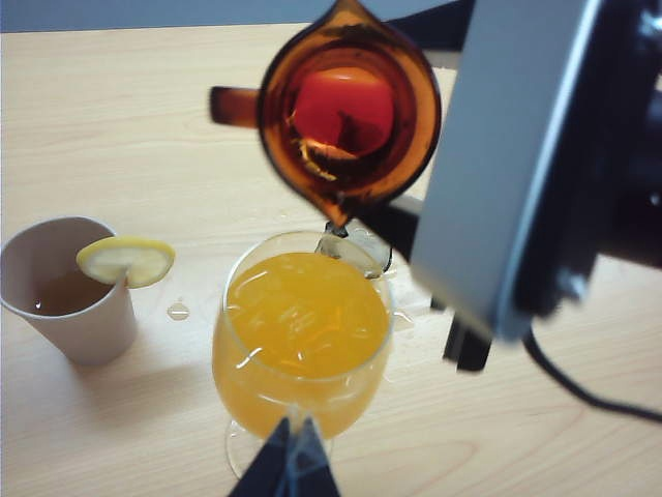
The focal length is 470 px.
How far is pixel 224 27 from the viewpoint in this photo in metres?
0.630

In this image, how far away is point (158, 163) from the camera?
47.1 centimetres

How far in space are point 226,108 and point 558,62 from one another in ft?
0.378

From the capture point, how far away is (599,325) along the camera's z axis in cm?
43.6

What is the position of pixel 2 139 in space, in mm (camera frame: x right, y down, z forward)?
(-329, -108, 458)

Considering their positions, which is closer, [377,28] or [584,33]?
[584,33]

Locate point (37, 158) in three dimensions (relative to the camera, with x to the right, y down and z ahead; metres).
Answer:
(-0.288, -0.087, 0.450)

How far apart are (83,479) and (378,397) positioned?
0.678 feet

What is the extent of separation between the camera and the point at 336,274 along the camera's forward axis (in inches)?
7.73

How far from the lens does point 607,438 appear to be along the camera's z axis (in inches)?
14.67

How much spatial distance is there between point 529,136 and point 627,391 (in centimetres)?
40.5

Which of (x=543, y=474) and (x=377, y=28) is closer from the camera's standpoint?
(x=377, y=28)

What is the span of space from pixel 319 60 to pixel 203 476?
0.279 m

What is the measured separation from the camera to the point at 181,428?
0.329 metres

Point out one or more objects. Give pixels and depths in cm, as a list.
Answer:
- lemon slice (126, 259): 28.1 cm
- goblet (303, 330): 18.0 cm
- cup (310, 166): 16.1 cm

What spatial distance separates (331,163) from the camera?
164mm

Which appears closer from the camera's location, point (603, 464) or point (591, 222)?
point (591, 222)

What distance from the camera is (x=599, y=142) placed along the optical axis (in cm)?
8.2
